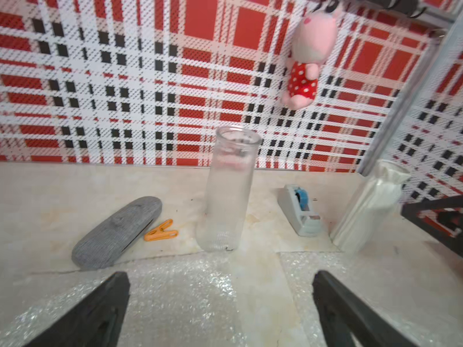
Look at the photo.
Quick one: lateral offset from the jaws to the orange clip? Estimate: 4.3in to the left.
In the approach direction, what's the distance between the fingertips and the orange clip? Roughly 8.0in.
